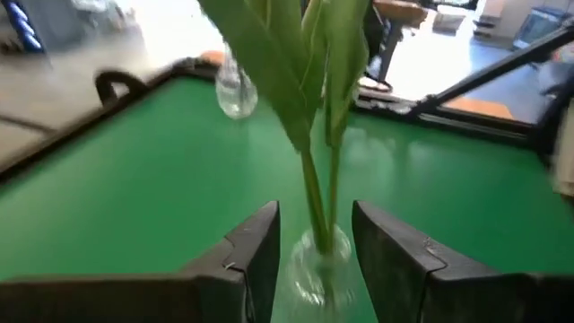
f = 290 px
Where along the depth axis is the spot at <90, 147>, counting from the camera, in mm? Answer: Roughly 436 millimetres.
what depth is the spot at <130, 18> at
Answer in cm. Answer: Roughly 366.4 centimetres.
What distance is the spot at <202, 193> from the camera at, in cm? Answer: Roughly 38.1 centimetres.
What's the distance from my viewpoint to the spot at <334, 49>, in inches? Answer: Roughly 5.2 inches.
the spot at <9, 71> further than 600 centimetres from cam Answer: No.
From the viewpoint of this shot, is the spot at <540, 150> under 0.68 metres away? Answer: Yes.
